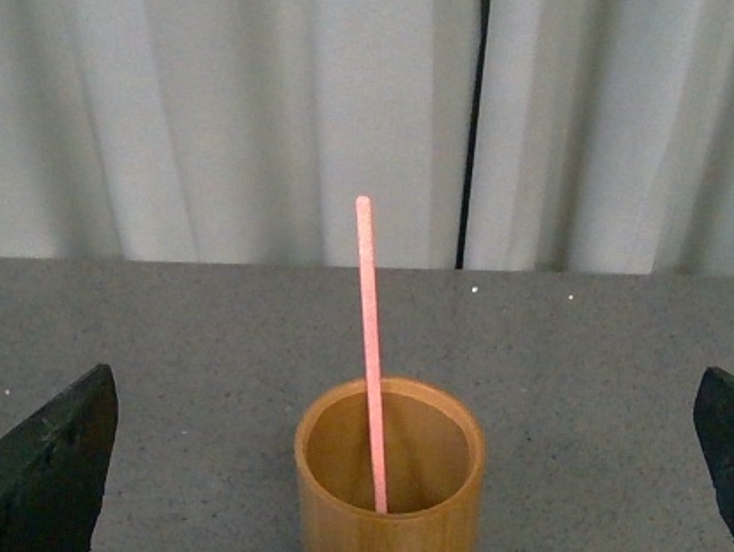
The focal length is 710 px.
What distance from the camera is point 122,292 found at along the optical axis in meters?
0.62

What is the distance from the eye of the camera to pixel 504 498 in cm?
44.3

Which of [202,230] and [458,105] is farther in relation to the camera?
[202,230]

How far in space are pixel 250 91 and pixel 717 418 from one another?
1.748ft

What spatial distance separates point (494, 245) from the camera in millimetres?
638

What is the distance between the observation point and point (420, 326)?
586 mm

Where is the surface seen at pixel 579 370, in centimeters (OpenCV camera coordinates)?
(15.9, 7.1, 54.3)

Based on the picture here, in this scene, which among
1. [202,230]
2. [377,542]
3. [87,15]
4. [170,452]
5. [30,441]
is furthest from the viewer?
[202,230]

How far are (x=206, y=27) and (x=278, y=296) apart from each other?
0.763ft

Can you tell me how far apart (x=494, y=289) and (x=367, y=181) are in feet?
0.48

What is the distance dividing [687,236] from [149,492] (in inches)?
21.14

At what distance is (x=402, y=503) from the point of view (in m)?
0.37

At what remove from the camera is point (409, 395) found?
33.2 cm

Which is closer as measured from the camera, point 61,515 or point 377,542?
point 61,515

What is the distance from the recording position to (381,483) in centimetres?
33.0

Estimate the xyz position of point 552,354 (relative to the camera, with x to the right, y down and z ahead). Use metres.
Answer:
(0.143, 0.060, 0.556)

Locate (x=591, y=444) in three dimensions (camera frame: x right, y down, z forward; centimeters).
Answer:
(14.8, 11.1, 48.0)

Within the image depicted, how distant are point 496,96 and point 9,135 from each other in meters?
0.42

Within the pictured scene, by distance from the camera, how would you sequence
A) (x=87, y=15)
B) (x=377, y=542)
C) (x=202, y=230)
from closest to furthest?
(x=377, y=542) < (x=87, y=15) < (x=202, y=230)

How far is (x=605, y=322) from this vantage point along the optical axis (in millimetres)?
592

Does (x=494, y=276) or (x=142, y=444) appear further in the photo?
(x=494, y=276)

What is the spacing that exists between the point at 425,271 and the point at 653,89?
24.4cm

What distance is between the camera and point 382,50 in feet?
1.76
